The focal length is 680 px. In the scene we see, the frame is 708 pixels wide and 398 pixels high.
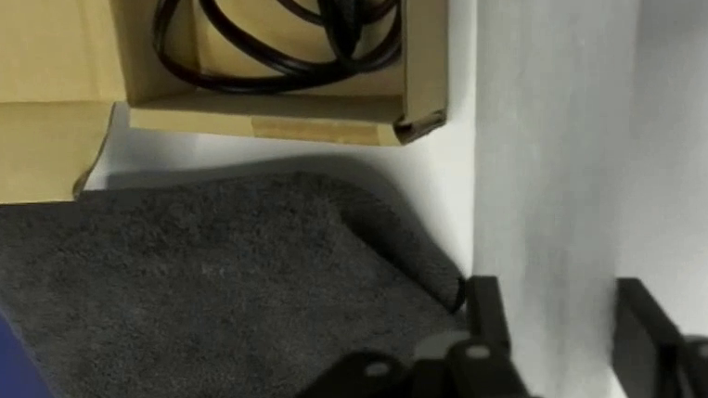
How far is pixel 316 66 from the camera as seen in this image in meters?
0.277

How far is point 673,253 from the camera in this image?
244 millimetres

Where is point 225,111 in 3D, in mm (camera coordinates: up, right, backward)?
(34, -50, -277)

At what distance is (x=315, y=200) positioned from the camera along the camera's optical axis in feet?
0.875

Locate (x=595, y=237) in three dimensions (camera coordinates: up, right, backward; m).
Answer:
(-0.009, 0.055, -0.152)

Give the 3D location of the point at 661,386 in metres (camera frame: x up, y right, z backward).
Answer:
(-0.037, 0.060, -0.126)

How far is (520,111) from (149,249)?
17.2cm

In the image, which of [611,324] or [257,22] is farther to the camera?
[257,22]

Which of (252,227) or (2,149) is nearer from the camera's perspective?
(252,227)

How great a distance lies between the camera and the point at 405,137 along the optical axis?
0.795 ft

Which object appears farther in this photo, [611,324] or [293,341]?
[293,341]

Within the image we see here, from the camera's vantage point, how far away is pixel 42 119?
29.6cm

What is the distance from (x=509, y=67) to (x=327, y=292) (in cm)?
13.5

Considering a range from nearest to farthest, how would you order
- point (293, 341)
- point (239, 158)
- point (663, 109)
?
point (663, 109)
point (293, 341)
point (239, 158)

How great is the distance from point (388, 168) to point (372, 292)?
0.055 meters

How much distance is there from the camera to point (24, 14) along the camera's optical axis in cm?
28.6

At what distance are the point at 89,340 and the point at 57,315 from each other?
1.8 cm

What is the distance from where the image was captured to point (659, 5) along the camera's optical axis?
0.738ft

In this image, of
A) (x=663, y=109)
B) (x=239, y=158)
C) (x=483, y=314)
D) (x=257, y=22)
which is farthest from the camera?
(x=239, y=158)

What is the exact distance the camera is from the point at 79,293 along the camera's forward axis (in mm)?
284

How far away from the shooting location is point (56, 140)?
294mm

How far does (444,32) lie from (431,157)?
0.050 m

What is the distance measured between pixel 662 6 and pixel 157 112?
0.194 m
